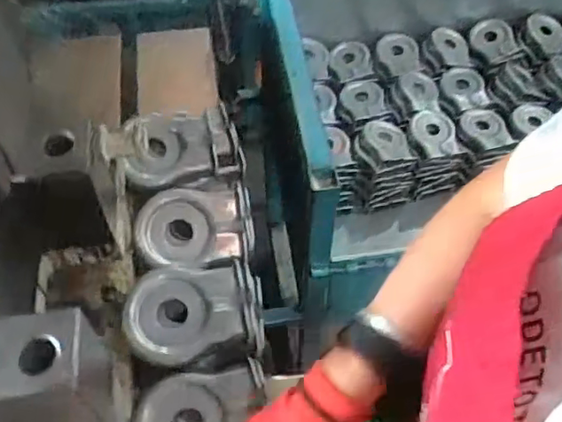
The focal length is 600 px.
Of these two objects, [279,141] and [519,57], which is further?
[279,141]

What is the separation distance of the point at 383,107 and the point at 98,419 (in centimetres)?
83.1

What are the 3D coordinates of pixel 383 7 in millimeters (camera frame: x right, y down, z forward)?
(202, -402, 1188)

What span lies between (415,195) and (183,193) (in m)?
0.615

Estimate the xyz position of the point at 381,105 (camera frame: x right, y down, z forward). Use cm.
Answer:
(19.8, -20.7, 118.5)

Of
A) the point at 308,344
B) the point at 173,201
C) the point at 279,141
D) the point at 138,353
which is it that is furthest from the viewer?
the point at 279,141

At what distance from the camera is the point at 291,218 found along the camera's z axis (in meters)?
1.609

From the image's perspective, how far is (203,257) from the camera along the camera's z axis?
65.9 centimetres

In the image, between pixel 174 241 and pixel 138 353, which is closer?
pixel 138 353

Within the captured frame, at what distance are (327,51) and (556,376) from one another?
104.2 cm

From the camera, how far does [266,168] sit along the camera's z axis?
1518 mm

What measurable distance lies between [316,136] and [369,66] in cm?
18.7

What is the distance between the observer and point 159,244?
0.664 metres

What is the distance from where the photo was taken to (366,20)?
3.931ft

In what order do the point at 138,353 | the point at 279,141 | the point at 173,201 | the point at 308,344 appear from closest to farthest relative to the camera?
the point at 138,353
the point at 173,201
the point at 308,344
the point at 279,141

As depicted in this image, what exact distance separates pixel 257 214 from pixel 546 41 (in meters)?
0.786

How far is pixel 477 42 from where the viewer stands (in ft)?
3.890

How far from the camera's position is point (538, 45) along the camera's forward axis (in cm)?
115.8

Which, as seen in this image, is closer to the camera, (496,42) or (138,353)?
(138,353)

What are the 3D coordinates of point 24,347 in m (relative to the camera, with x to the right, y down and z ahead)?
(-0.172, 0.092, 0.404)

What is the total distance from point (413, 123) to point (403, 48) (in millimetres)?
160

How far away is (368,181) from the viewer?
44.80 inches

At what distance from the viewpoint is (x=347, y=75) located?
1.210 metres
